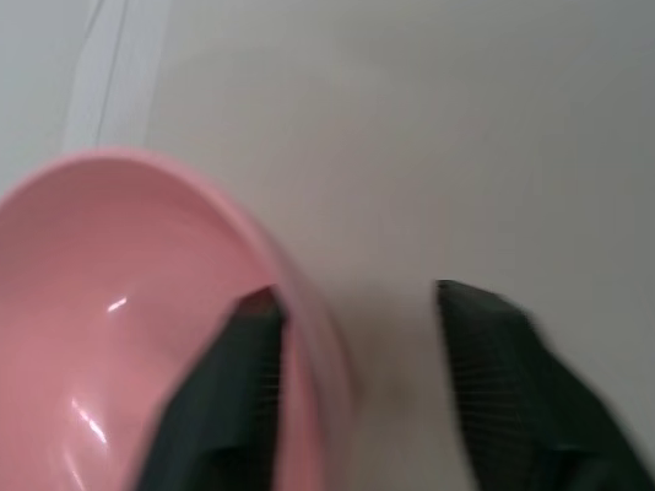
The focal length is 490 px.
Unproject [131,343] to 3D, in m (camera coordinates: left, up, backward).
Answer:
(0.065, -0.032, -0.157)

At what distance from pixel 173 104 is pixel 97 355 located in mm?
104

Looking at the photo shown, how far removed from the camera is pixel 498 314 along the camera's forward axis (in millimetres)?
78

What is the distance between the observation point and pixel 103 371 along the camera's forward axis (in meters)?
0.16

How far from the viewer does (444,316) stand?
0.10m

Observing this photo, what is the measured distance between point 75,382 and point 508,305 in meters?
0.14

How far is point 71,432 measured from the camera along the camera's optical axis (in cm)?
15.6

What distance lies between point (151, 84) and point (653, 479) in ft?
0.69

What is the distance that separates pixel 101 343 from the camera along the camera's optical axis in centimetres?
15.7

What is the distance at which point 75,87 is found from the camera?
0.745 ft

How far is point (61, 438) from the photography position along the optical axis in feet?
0.51

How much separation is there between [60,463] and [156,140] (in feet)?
0.41

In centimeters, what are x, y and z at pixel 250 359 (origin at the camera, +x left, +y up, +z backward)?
(1.1, -1.7, -7.2)

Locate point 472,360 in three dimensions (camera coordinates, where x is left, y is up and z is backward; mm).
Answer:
(-24, -19, -81)

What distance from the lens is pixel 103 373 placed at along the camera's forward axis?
15.9 centimetres

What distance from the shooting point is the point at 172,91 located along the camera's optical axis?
7.90 inches
